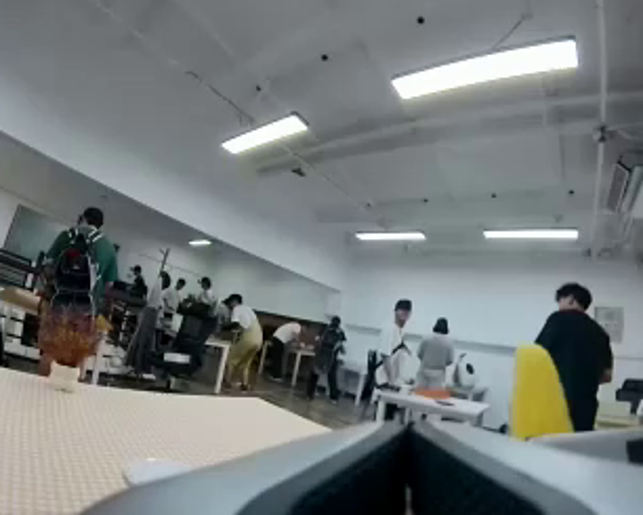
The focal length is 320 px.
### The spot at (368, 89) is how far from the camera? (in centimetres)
About 305 cm

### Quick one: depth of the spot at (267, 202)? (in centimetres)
About 524 cm

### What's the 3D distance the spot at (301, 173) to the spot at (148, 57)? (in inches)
About 92 in

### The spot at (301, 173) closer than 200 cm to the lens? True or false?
False

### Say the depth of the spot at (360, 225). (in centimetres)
About 569 cm

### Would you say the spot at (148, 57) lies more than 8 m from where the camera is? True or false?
False

